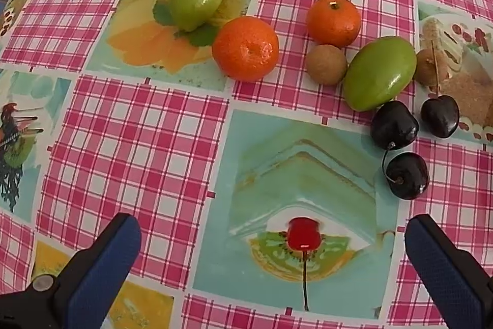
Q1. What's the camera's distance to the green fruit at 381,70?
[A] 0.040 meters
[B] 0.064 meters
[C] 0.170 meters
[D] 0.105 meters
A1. [C]

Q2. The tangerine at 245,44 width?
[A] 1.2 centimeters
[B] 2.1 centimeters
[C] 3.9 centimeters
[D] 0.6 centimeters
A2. [C]

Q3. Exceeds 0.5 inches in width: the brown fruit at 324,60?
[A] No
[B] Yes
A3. [B]

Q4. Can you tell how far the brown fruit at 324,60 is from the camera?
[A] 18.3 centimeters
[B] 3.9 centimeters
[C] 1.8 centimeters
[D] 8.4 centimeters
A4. [A]

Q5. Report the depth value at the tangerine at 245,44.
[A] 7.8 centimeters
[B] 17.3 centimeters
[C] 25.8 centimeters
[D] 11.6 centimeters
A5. [B]

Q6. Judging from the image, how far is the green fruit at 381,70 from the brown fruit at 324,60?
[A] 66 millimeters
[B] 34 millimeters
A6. [B]

